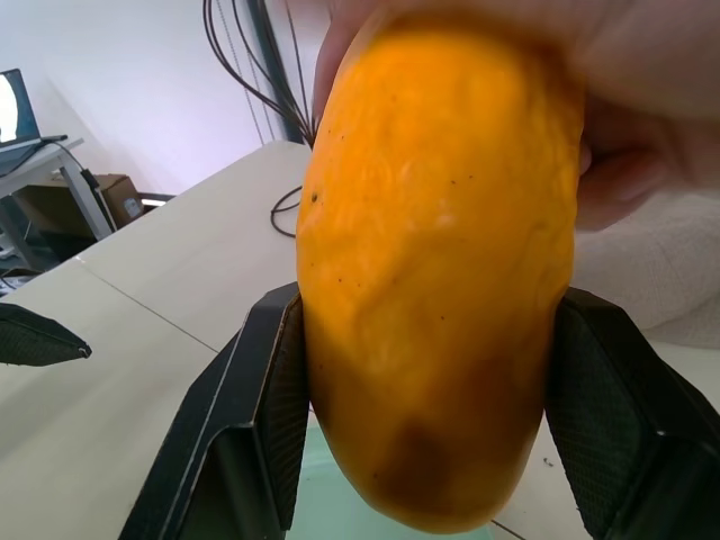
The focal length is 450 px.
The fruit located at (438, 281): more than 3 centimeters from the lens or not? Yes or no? Yes
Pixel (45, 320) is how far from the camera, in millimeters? About 181 millimeters
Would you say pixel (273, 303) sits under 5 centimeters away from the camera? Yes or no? No
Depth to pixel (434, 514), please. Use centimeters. About 7.2 centimeters
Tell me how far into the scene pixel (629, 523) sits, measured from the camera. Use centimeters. About 6.2 centimeters
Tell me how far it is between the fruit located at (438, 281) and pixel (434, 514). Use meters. About 0.039 meters
